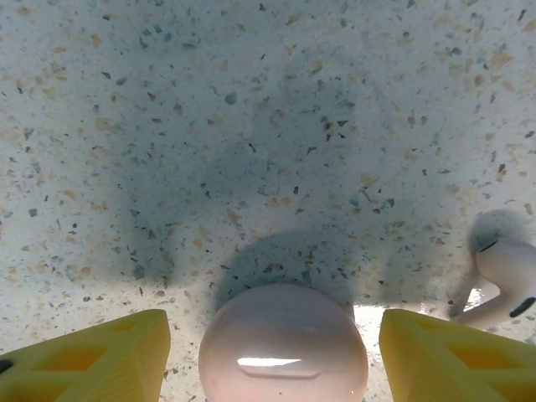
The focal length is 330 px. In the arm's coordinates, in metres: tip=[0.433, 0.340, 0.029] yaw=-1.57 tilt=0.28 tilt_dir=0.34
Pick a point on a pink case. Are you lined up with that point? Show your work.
Pink case: pixel (283, 346)
Where the gripper would land: (274, 326)
Error right in the picture ≈ 0.003 m
Error up in the picture ≈ -0.002 m
Picture right, in the arm's axes = (cos(yaw), sin(yaw)) = (cos(-1.57), sin(-1.57)) = (0.001, -1.000)
Picture up, in the arm's axes = (-sin(yaw), cos(yaw)) = (1.000, 0.001)
Move = error right × picture right + error up × picture up = 0.003 × (0.001, -1.000) + (-0.002) × (1.000, 0.001) = (-0.002, -0.003) m
Target = tip + move = (0.433, 0.340) + (-0.002, -0.003) = (0.431, 0.337) m
Length of the move = √((-0.002)² + (-0.003)²) = 0.004 m
Lined up (within 0.02 m)? 0.004 < 0.02, so yes
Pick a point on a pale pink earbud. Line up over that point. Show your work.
Pale pink earbud: pixel (505, 276)
Where the gripper would land: (274, 326)
Error right in the picture ≈ 0.062 m
Error up in the picture ≈ 0.015 m
Picture right, in the arm's axes = (cos(yaw), sin(yaw)) = (cos(-1.57), sin(-1.57)) = (0.001, -1.000)
Picture up, in the arm's axes = (-sin(yaw), cos(yaw)) = (1.000, 0.001)
Move = error right × picture right + error up × picture up = 0.062 × (0.001, -1.000) + 0.015 × (1.000, 0.001) = (0.015, -0.062) m
Target = tip + move = (0.433, 0.340) + (0.015, -0.062) = (0.448, 0.278) m
Length of the move = √(0.015² + (-0.062)²) = 0.064 m
Lined up before the move (within 0.02 m)? 0.064 ≥ 0.02, so no
